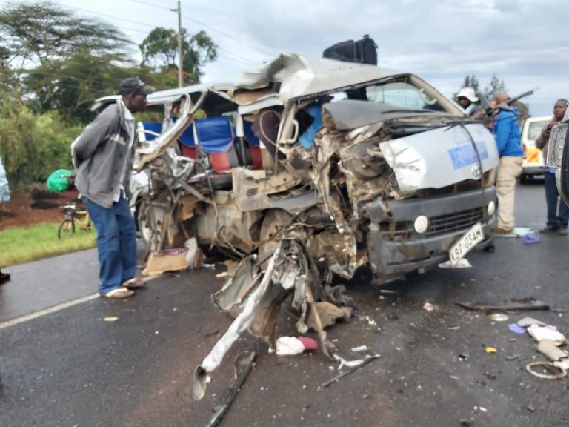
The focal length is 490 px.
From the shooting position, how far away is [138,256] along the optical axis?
279 inches

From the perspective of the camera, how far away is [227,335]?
3.10m

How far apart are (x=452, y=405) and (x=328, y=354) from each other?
0.89 meters

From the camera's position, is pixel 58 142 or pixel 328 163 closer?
pixel 328 163

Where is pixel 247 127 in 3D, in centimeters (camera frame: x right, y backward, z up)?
(-45, -587, 103)

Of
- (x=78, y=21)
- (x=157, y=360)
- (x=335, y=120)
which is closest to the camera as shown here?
(x=157, y=360)

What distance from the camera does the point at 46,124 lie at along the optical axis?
1881cm

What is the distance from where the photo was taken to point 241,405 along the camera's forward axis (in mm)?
2902

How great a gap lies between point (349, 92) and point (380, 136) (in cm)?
125

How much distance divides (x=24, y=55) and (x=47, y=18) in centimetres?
325

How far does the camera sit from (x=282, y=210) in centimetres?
498

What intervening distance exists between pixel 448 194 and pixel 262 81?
2348mm

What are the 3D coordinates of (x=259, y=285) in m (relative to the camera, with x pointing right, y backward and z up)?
(-0.19, -3.69, -0.54)

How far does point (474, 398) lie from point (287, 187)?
106 inches

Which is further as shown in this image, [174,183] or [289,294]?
[174,183]

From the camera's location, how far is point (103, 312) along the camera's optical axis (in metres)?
4.67

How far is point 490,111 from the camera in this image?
18.0ft

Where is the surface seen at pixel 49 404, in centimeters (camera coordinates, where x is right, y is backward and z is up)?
(-146, -304, -118)

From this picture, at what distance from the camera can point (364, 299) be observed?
14.9ft

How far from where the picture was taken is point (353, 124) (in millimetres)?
4230

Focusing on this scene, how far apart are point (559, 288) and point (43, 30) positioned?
26.7 m

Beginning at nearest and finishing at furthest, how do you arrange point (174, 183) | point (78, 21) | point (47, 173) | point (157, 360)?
point (157, 360)
point (174, 183)
point (47, 173)
point (78, 21)

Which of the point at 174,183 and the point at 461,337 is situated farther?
the point at 174,183
